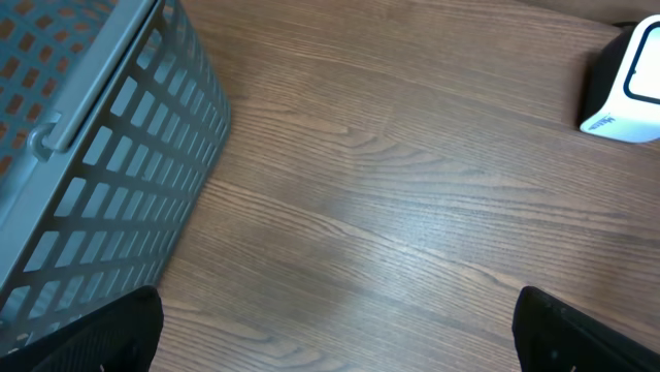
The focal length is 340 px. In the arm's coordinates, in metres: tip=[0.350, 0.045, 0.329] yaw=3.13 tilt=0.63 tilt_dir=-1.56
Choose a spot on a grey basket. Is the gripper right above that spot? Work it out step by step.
Grey basket: at (106, 169)
Spot straight below the gripper: (333, 260)
Gap right in the image ≈ -0.156 m
Gap up in the image ≈ 0.067 m
Image right, in the arm's axes = (cos(yaw), sin(yaw)) = (cos(3.13), sin(3.13)) = (-1.000, 0.012)
Image up, in the arm's axes = (-sin(yaw), cos(yaw)) = (-0.012, -1.000)
Move = gap right × image right + gap up × image up = -0.156 × (-1.000, 0.012) + 0.067 × (-0.012, -1.000) = (0.155, -0.069) m
Goal = tip + move = (0.350, 0.045) + (0.155, -0.069) = (0.505, -0.024) m
Distance to move = √(0.155² + (-0.069)²) = 0.170 m
Lined up (within 0.02 m)? 0.170 ≥ 0.02, so no
